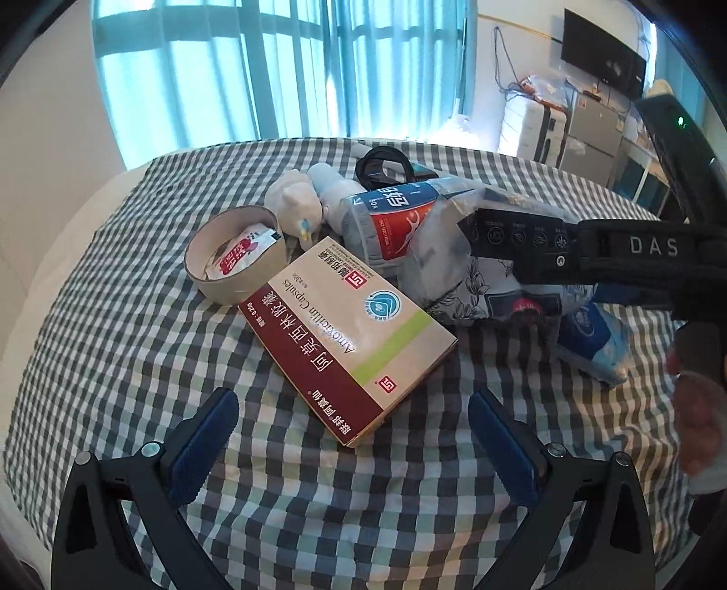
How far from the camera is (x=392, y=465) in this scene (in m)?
0.12

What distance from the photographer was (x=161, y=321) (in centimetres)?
18.1

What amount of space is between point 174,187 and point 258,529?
390mm

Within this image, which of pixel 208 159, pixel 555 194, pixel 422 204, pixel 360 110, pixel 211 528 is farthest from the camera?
pixel 360 110

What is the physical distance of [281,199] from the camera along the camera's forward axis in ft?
0.64

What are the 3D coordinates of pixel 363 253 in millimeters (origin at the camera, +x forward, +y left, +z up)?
(161, -7, 34)

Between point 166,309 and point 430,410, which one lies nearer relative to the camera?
point 430,410

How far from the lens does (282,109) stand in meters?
1.14

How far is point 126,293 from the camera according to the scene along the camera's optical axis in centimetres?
20.2

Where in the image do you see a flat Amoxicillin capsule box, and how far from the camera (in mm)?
[350, 341], 127 mm

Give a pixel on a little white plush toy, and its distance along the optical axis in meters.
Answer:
(296, 204), 0.192 meters

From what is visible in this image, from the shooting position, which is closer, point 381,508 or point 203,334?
point 381,508

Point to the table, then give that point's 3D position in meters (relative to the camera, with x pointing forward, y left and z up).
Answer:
[114, 318], at (0.186, 0.215, -0.006)

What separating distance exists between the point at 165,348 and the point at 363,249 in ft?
0.50

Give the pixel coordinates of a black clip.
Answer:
[382, 170]

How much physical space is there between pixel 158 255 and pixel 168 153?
0.30m

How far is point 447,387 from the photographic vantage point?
14.2 cm

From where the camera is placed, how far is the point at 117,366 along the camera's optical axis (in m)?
0.16

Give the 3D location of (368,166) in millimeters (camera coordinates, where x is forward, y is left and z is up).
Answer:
(235, -15, 135)

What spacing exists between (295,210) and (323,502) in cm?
18.7

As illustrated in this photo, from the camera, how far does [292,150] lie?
1.026 feet

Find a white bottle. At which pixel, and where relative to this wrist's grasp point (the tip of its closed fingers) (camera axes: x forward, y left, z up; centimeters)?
[332,191], offset (8.0, 1.6, 13.2)

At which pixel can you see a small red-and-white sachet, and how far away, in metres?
(241, 257), 0.186 metres
